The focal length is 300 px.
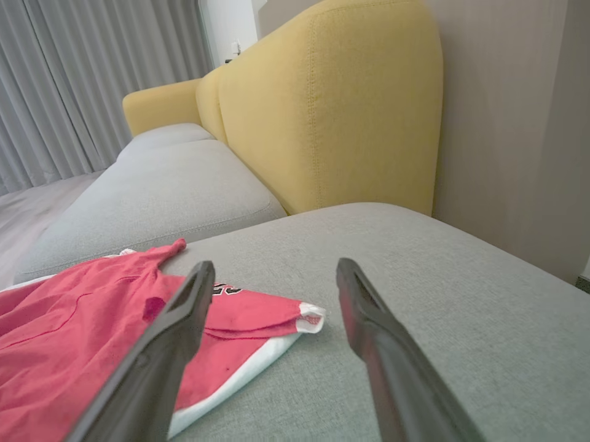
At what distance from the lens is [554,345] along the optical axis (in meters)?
0.214

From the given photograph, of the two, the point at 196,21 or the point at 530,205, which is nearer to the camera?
the point at 530,205

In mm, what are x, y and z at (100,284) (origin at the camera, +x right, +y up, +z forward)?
(-204, -66, 297)

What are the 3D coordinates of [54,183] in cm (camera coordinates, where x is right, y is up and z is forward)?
(-245.7, 38.8, 292.1)

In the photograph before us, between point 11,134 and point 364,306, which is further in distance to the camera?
point 11,134

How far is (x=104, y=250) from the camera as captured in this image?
1.751 ft

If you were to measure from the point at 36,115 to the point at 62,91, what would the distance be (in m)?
0.351

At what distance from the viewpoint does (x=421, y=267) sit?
306mm

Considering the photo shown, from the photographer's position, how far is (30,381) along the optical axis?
18.9 cm

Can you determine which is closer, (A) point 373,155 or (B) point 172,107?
(A) point 373,155

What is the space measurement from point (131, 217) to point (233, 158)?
490 mm

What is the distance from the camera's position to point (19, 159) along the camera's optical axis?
287.0cm

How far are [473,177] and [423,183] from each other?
0.093 metres

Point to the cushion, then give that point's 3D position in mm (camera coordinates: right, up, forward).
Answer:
(430, 277), at (127, -53, 292)

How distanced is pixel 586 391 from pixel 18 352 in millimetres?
392

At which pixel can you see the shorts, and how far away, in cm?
(31, 344), 21.7 cm

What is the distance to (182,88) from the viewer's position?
252.2 centimetres

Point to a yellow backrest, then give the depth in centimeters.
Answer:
(332, 104), 55.5 centimeters

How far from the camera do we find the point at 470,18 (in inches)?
22.16

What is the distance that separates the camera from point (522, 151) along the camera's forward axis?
0.540 m
